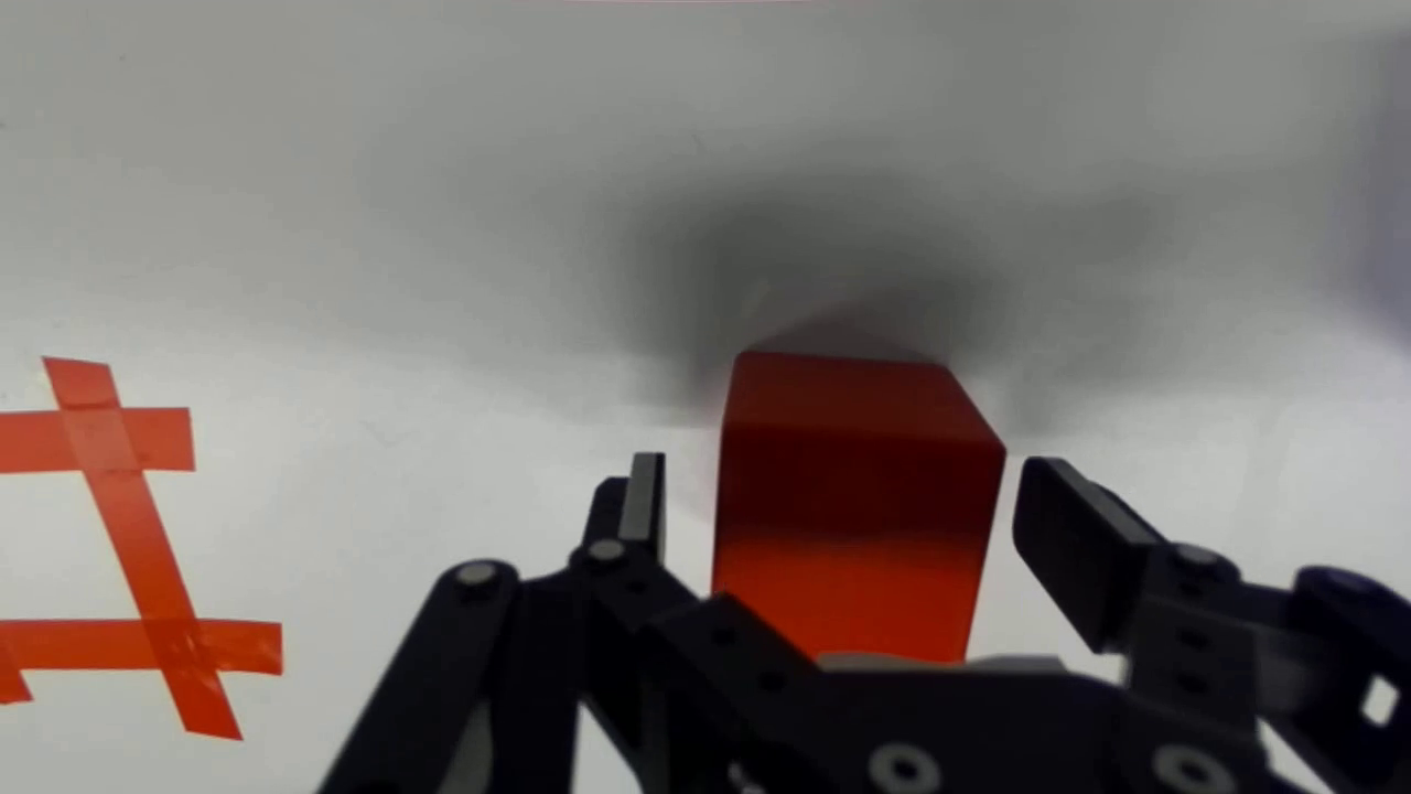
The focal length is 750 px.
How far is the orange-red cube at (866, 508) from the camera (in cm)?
13.4
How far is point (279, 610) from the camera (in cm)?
21.9
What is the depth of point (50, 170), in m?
0.181
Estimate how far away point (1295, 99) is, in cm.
15.2
